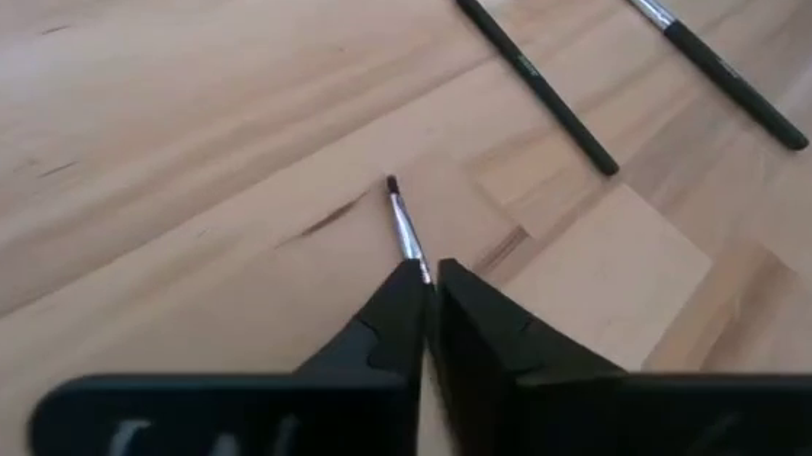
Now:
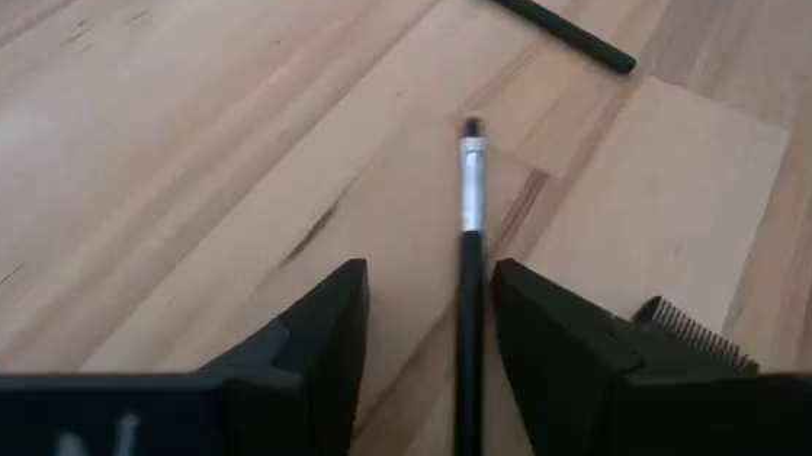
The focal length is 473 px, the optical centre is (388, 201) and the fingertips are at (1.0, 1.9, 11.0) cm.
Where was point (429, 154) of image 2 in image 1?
[440, 187]
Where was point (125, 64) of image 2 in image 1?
[206, 20]
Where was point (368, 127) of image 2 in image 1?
[397, 148]
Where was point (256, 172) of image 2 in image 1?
[295, 153]
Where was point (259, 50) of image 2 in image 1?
[323, 50]
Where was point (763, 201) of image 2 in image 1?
[678, 307]
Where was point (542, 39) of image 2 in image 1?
[552, 124]
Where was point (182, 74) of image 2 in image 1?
[252, 47]
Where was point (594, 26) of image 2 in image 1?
[596, 130]
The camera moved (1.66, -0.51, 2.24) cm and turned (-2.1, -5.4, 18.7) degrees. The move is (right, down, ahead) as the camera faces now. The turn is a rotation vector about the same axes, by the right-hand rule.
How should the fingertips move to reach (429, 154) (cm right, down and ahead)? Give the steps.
In image 1: (440, 187)
Lens distortion: small
With the camera's turn undone = (440, 187) rotated by (2.1, 5.4, -18.7) degrees = (475, 146)
Disparity in x = 475 − 429 = 46 px
Pixels from centre = 475 − 388 = 87 px
Depth = (focal length × move right − pixels from centre × move ahead) ÷ disparity = (473 × 1.66 − 87 × 2.24) ÷ 46 = (785.18 − 194.88) ÷ 46 = 590.3 ÷ 46 = 12.8 cm
Right of the camera = (x − centre x) × depth ÷ focal length = (429 − 388) × 12.8 ÷ 473 = 1.1 cm
Down from the camera = (y − centre y) × depth ÷ focal length = (154 − 201) × 12.8 ÷ 473 = -1.3 cm
From the fingertips = (right, down, depth) − fingertips = (1.1, -1.3, 12.8) − (1.0, 1.9, 11.0) = (0.1, -3.2, 1.8) cm
If I closed now, would that point be between the fingertips? no
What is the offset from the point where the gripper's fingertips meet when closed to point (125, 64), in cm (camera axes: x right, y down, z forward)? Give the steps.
In image 1: (206, 20)
Lens distortion: small
With the camera's turn undone = (206, 20) rotated by (2.1, 5.4, -18.7) degrees = (204, 67)
Disparity in x = 204 − 125 = 79 px
Pixels from centre = 204 − 388 = -184 px
Depth = (focal length × move right − pixels from centre × move ahead) ÷ disparity = (473 × 1.66 − (-184) × 2.24) ÷ 79 = (785.18 − (-412.16)) ÷ 79 = 1197.34 ÷ 79 = 15.2 cm
Right of the camera ≈ -8.6 cm
Down from the camera ≈ -4.5 cm
From the fingertips = (right, down, depth) − fingertips = (-8.6, -4.5, 15.2) − (1.0, 1.9, 11.0) = (-9.6, -6.4, 4.2) cm
If I closed now, would that point be between the fingertips? no
